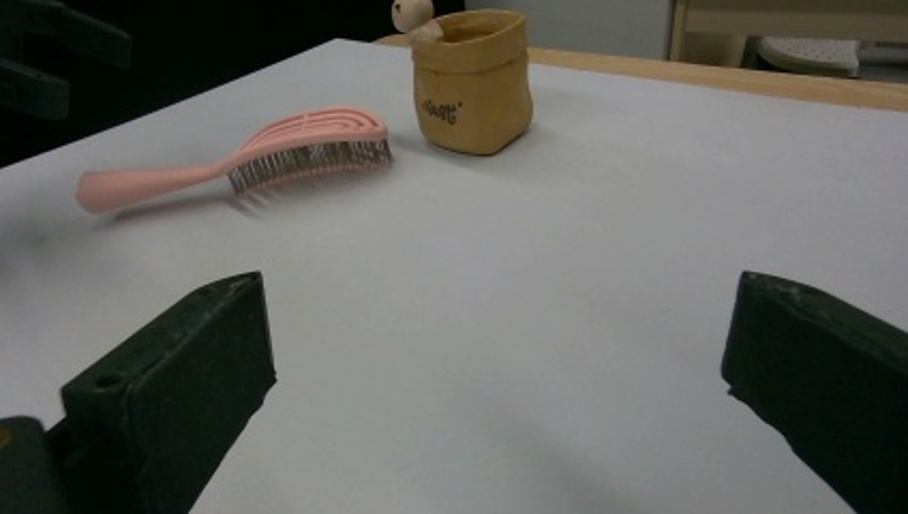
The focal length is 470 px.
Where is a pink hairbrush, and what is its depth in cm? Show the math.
Pixel: (328, 140)
Edge pixels: (75, 195), (386, 131)
Size in the image = √((386 - 75)² + (195 - 131)²) = 318 px
True size ≈ 22.3 cm
Depth = focal length × true size / size in the image = 470 × 22.3 / 318 = 33.0 cm
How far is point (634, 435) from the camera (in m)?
0.15
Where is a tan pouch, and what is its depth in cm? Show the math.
Pixel: (472, 84)
Edge pixels: (415, 87), (526, 78)
Size in the image = √((526 - 415)² + (87 - 78)²) = 111 px
True size ≈ 7.4 cm
Depth = focal length × true size / size in the image = 470 × 7.4 / 111 = 31.3 cm
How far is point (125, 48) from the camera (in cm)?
32.1
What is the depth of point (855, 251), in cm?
20.0
